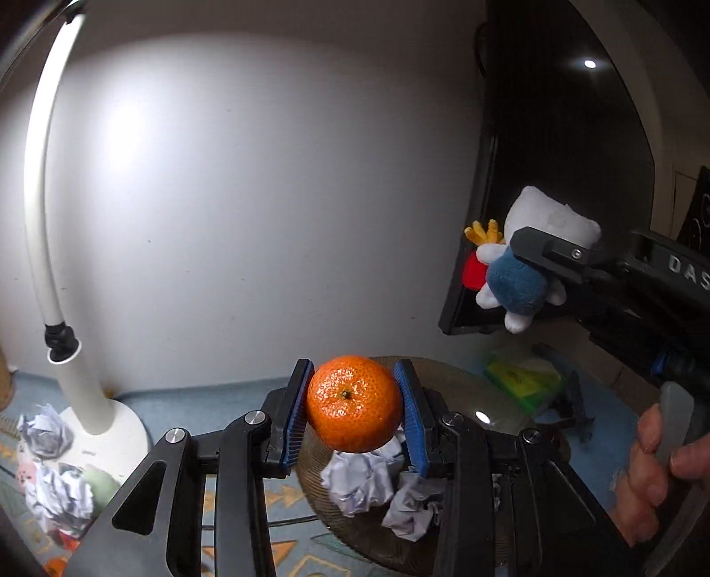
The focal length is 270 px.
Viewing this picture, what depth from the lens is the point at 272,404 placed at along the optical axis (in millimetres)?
90

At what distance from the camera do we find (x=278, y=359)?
32.9cm

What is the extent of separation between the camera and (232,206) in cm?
24.3

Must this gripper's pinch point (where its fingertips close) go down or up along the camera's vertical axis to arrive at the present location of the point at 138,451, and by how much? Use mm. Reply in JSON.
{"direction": "down", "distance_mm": 118}

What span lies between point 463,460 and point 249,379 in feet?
1.027

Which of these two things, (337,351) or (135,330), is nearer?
(135,330)

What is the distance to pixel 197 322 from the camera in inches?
10.67

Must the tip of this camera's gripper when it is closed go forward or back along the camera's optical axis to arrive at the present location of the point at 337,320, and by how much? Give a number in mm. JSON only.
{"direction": "forward", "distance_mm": 209}

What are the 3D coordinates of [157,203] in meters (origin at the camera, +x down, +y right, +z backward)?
(-0.095, -0.187, -0.208)

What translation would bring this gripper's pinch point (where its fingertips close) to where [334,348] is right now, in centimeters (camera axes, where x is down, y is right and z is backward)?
(2.6, -2.0, -22.4)

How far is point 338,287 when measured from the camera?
32.4 cm

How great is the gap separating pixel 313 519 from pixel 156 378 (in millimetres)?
247

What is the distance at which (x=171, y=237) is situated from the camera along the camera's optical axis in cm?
22.7

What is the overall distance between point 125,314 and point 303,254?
21.8 centimetres

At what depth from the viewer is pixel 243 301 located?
284 mm

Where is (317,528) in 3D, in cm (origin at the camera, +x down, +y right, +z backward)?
(20.6, -2.9, -18.6)

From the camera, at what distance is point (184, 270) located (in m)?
0.245

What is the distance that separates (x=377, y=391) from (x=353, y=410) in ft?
0.037

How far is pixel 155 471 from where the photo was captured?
0.173 feet

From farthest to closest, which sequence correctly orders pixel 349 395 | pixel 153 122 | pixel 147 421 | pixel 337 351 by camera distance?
1. pixel 337 351
2. pixel 147 421
3. pixel 153 122
4. pixel 349 395

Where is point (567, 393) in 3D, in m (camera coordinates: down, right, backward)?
(0.201, 0.475, -0.440)

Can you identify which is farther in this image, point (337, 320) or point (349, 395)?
point (337, 320)

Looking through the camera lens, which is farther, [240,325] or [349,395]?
[240,325]

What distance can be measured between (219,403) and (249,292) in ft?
0.471

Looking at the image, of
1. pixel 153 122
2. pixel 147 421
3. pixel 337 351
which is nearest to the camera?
pixel 153 122

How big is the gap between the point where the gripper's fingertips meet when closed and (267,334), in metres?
0.203

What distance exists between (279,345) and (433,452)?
0.904 ft
